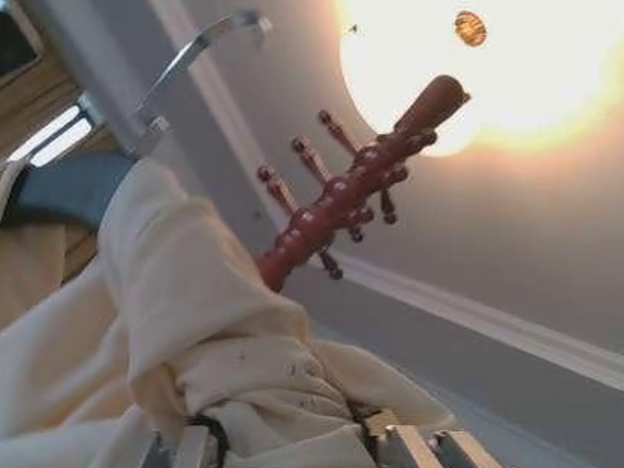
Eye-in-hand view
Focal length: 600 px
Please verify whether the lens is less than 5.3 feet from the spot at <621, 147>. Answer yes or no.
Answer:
no
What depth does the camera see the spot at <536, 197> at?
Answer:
8.5 feet.
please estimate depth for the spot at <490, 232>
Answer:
It's about 9.7 feet away.
